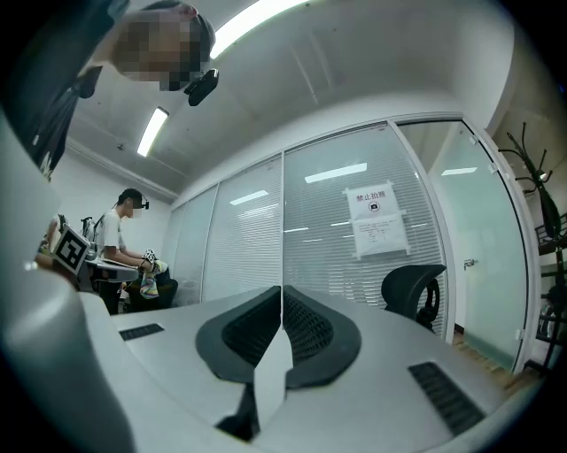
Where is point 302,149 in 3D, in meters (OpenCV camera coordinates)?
(0.189, -0.756, 1.268)

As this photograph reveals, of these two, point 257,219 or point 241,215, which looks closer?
point 257,219

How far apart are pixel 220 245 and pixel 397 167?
1.811 m

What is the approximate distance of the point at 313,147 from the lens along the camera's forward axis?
1207 millimetres

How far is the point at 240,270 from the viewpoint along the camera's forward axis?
116.8 centimetres

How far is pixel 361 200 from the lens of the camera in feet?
2.729

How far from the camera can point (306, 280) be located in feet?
2.820

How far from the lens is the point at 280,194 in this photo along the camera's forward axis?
1206mm

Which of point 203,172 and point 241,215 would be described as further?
point 203,172

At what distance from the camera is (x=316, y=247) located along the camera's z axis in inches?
35.43

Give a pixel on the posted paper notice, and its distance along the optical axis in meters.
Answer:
(376,220), 0.748 meters

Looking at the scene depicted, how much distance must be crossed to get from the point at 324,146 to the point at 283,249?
1.020 metres

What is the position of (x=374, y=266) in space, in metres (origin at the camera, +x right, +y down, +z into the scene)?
(0.533, 0.261, 0.686)

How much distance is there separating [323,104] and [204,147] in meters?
2.698

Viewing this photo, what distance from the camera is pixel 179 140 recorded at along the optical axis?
233.1 centimetres

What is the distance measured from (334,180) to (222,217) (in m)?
1.311

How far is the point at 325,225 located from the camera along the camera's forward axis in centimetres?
91.7

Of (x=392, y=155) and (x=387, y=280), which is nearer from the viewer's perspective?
(x=387, y=280)
